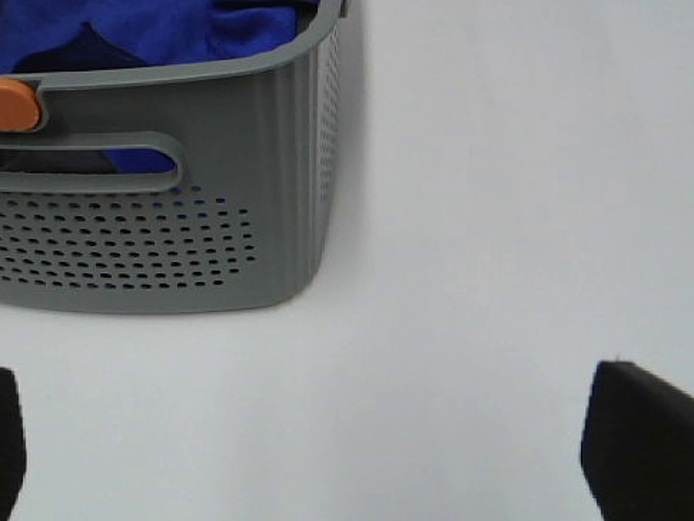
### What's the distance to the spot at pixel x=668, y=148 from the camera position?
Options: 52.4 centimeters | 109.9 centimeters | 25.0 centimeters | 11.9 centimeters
52.4 centimeters

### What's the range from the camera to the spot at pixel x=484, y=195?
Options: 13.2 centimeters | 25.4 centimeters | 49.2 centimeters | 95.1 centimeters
49.2 centimeters

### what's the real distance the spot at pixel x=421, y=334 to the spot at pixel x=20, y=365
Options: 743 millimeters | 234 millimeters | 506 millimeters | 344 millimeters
234 millimeters

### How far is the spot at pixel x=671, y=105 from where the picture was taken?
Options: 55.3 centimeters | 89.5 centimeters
55.3 centimeters

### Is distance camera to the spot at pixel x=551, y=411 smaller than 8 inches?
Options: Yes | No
No

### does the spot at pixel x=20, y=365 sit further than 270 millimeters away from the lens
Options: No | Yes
Yes

